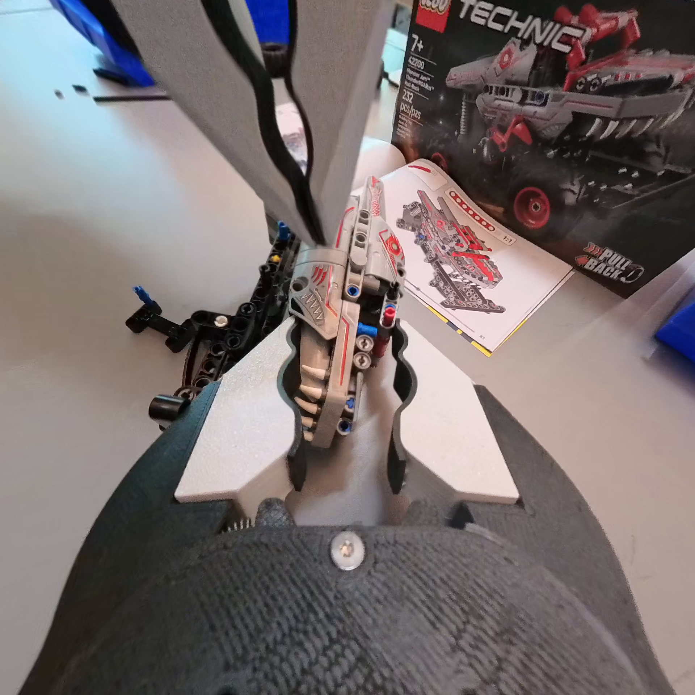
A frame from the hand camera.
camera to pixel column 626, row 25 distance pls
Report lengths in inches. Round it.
6 inches.
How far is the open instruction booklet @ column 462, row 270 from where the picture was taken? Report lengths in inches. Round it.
9 inches.
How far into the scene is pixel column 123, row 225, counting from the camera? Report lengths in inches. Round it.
10 inches.
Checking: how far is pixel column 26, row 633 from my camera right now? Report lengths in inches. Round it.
5 inches.
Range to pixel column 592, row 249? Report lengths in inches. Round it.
9 inches.
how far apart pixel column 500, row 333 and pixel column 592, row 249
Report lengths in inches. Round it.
4 inches.
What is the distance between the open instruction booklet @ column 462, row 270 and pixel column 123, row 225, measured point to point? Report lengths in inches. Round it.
11 inches.
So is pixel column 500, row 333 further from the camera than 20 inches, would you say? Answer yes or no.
No.
